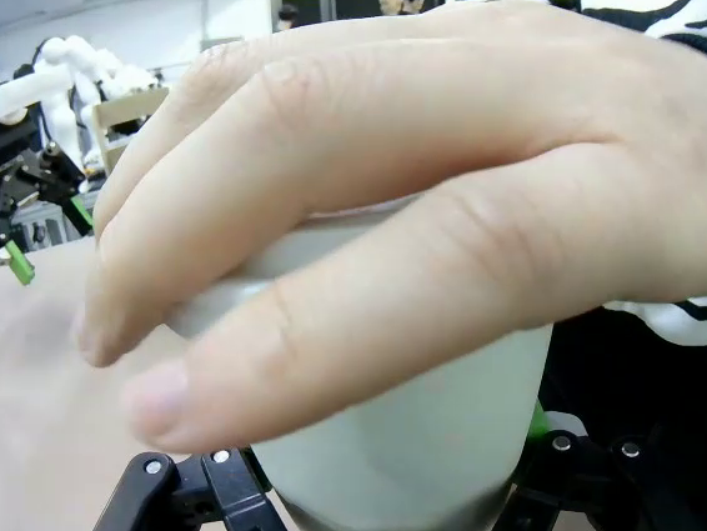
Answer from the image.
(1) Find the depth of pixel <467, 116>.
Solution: 60 millimeters.
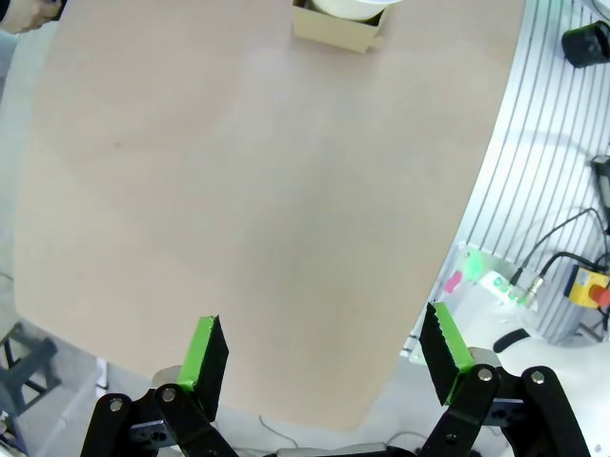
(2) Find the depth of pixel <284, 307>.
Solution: 431 millimeters.
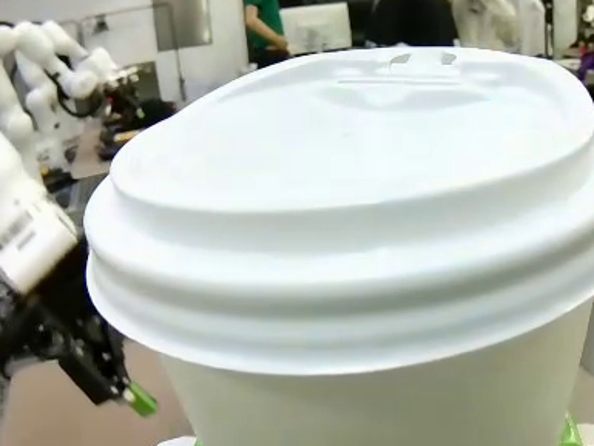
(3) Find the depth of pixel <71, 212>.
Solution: 2033 millimeters.
